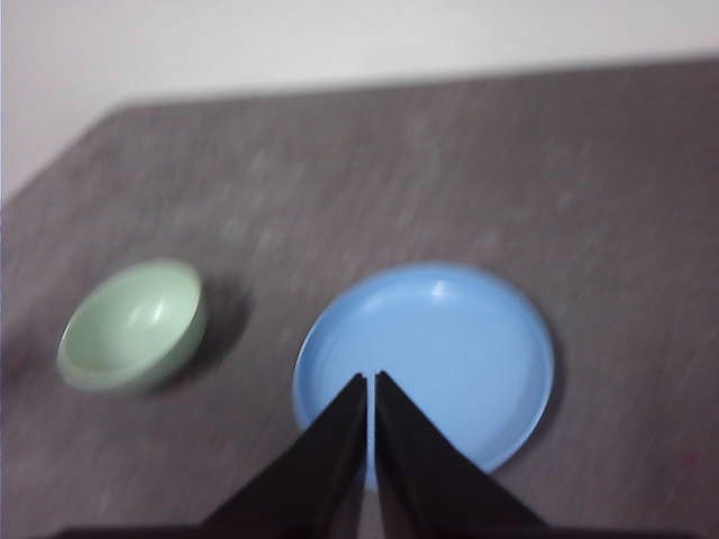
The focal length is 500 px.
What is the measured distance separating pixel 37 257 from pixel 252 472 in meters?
0.482

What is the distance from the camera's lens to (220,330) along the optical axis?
1.654 feet

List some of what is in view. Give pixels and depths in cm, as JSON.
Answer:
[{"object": "blue plate", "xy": [427, 364], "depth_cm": 41.6}, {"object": "green bowl", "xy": [133, 326], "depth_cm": 51.2}]

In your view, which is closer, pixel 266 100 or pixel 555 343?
pixel 555 343

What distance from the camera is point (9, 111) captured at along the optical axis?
3.550ft

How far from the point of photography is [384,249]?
0.522 metres

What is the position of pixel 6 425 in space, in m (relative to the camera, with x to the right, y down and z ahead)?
(-0.350, 0.152, 0.488)

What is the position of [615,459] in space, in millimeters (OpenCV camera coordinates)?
(162, 127, 335)

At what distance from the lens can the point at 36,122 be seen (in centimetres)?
108.6

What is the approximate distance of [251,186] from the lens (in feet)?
2.176

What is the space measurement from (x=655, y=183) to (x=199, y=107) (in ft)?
2.344

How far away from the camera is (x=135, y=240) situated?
64.7cm

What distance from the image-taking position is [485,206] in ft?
1.737

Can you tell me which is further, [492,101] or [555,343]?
[492,101]

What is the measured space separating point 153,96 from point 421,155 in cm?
58.5

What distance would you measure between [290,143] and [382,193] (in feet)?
0.668

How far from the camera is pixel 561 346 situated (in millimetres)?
401

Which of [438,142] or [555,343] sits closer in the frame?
[555,343]
